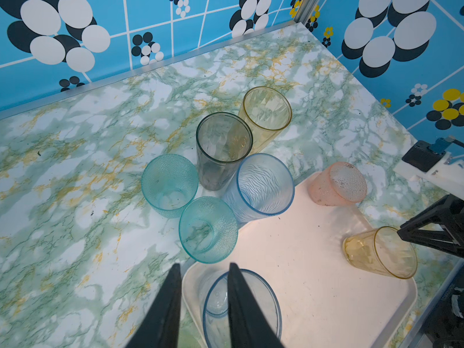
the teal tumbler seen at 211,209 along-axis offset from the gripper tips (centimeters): 15.0
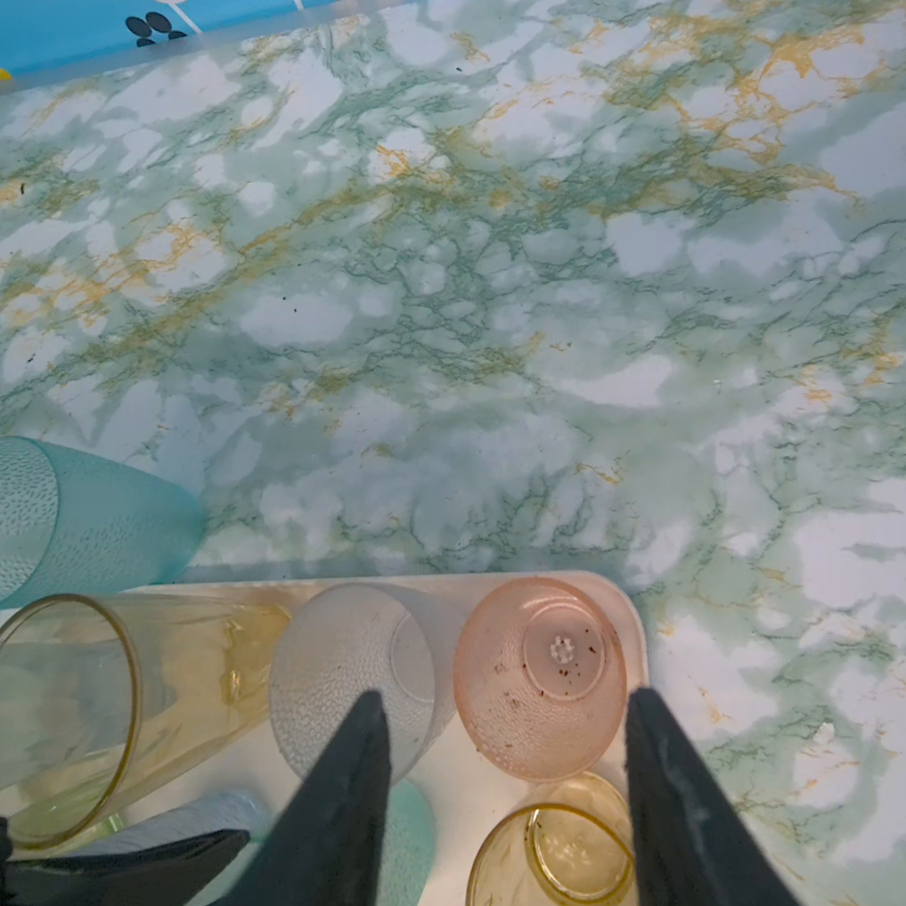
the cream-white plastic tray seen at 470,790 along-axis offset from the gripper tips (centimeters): 12.9
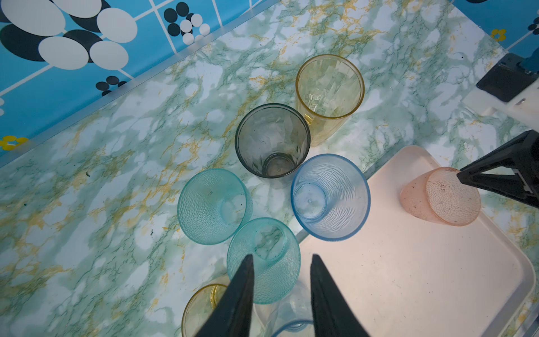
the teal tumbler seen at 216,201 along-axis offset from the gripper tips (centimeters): 11.1
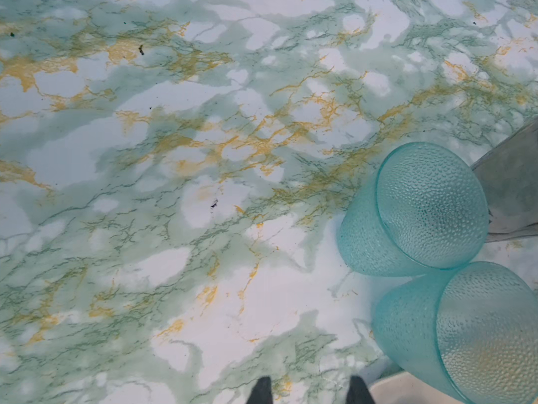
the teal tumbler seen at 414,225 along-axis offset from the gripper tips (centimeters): 11.5
